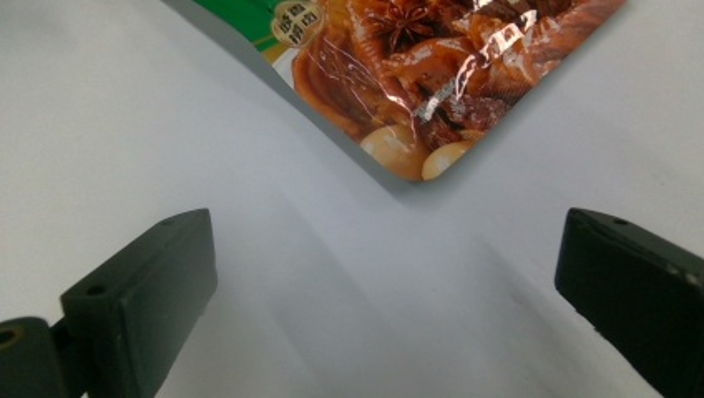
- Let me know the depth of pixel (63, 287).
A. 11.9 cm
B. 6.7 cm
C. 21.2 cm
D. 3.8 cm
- A. 11.9 cm
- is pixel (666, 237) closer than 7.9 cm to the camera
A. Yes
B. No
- B. No
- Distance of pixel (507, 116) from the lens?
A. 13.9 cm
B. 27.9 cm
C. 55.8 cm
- A. 13.9 cm
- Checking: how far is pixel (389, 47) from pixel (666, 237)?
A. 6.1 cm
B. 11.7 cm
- B. 11.7 cm
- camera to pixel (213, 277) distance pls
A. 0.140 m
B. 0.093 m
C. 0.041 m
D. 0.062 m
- B. 0.093 m
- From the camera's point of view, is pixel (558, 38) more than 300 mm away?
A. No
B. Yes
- A. No
